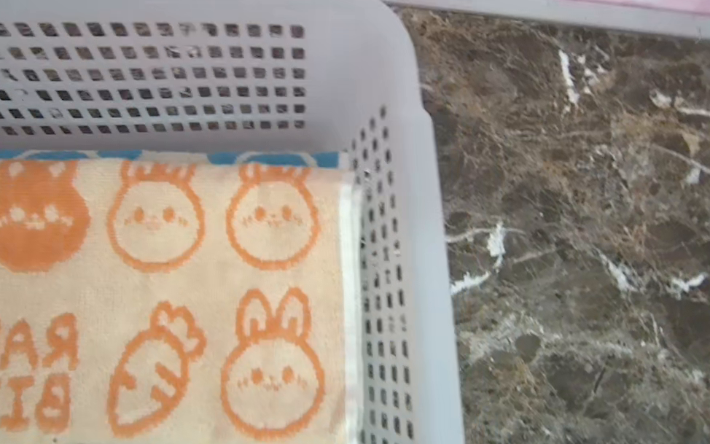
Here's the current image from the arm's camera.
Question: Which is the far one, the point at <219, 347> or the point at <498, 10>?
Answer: the point at <498, 10>

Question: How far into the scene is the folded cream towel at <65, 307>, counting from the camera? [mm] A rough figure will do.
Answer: approximately 242 millimeters

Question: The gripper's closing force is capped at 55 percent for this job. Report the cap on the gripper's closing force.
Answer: The gripper's closing force is capped at 55 percent.

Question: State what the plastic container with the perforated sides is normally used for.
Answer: storing or carrying items

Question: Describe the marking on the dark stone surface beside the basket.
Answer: pale, irregular veins

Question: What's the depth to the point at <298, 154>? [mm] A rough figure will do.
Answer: approximately 271 millimeters

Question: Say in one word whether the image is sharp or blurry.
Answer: blurry

